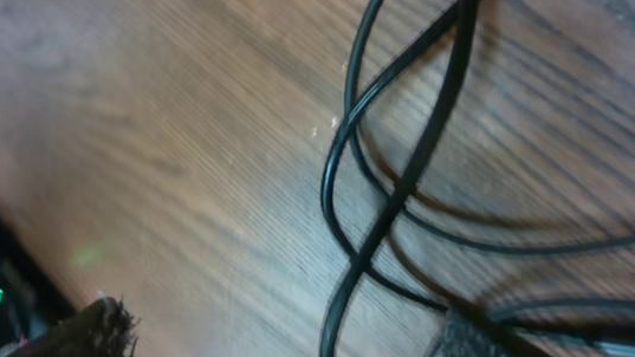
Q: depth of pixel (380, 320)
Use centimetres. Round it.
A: Approximately 19 cm.
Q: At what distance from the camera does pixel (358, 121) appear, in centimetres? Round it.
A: Roughly 16 cm from the viewpoint.
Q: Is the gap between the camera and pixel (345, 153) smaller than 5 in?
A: no
